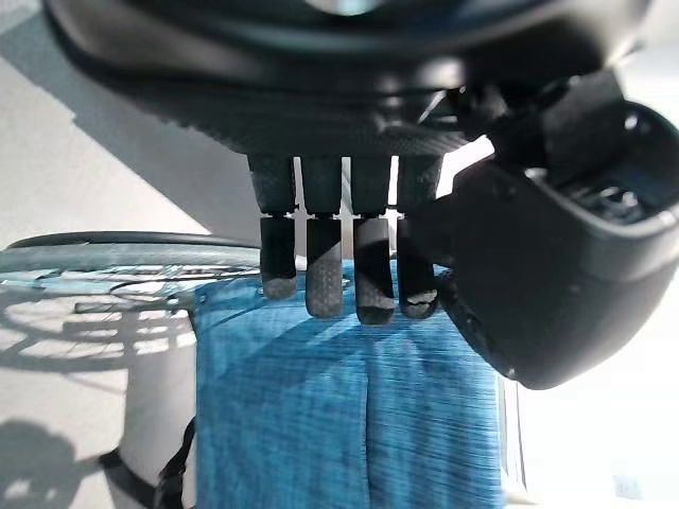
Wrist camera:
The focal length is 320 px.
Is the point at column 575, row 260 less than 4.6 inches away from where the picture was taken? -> yes
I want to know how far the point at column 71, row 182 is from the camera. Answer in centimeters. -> It's roughly 64.4 centimeters from the lens.
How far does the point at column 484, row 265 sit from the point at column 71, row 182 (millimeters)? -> That's roughly 844 millimeters.
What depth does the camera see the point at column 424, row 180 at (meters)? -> I'd say 0.101 meters.
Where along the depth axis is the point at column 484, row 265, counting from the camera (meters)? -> Around 0.067 meters.
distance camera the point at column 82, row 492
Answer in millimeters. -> It's 592 millimeters away.
